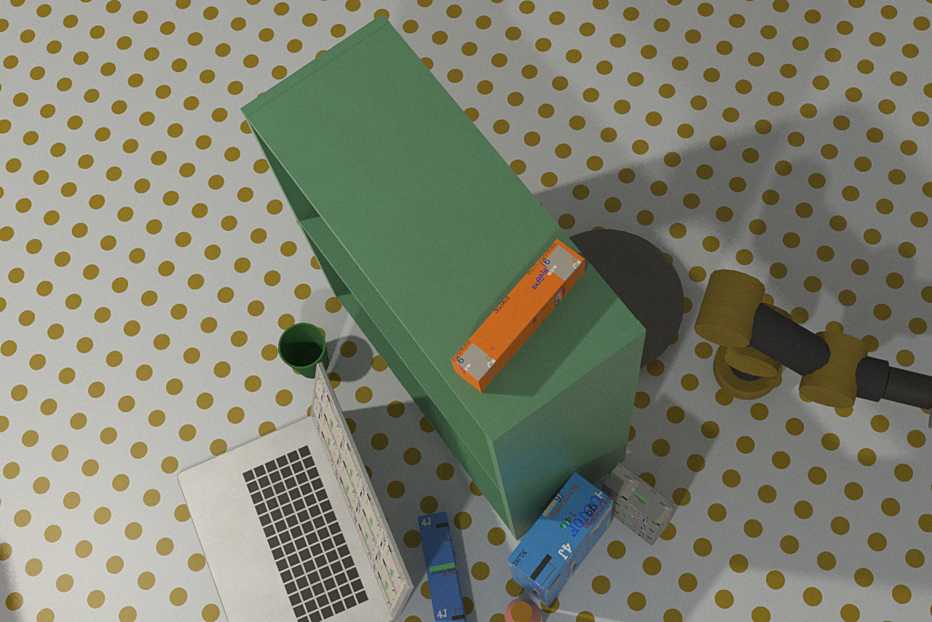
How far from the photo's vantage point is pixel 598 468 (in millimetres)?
1933

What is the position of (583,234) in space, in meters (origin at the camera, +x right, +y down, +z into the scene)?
(0.193, -0.126, 2.127)

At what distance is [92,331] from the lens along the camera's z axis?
7.094ft

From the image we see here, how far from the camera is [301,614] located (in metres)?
1.97

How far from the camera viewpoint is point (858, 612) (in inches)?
75.52

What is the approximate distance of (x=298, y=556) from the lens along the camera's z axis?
6.558 feet

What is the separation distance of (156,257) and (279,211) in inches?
8.77

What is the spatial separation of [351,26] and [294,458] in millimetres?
791

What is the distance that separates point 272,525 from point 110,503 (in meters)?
0.27

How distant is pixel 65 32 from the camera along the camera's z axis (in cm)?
236.2

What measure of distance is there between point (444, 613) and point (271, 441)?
0.39 meters

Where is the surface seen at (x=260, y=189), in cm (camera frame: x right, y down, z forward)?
(-35.3, -20.9, 222.6)

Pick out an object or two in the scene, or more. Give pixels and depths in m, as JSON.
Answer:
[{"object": "laptop", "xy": [297, 525], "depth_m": 2.015}]

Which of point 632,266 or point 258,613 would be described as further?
point 632,266

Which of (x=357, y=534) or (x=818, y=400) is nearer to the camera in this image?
(x=818, y=400)

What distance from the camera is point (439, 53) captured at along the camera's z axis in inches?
90.03

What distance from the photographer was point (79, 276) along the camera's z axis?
2198mm

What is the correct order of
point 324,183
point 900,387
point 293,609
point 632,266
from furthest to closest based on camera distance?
1. point 632,266
2. point 293,609
3. point 900,387
4. point 324,183
